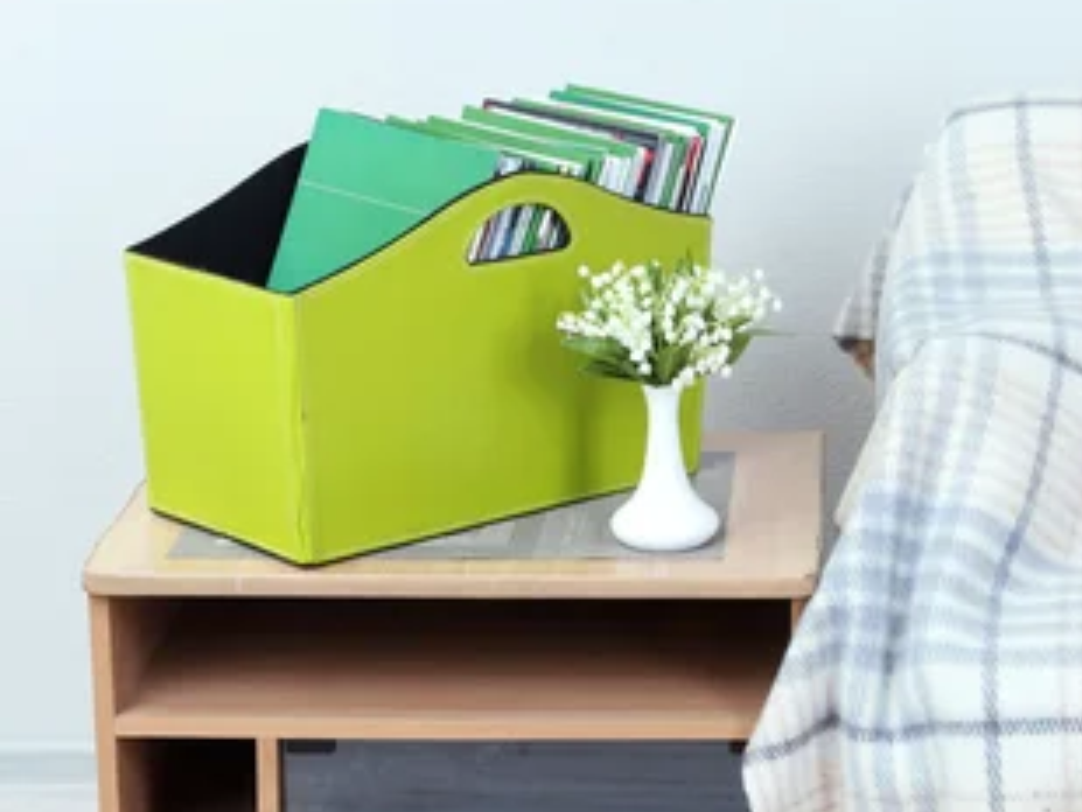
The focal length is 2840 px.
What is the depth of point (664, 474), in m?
1.962
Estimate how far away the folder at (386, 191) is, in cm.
208.8
